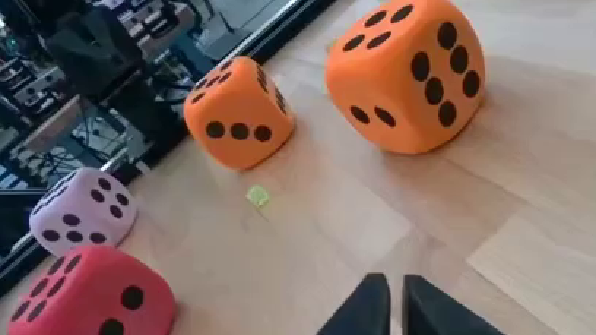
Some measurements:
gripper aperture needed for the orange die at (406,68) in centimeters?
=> In reality, the orange die at (406,68) is 10.2 cm wide.
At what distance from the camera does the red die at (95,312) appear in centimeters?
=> Along the camera's viewing axis, the red die at (95,312) is 31.9 cm out.
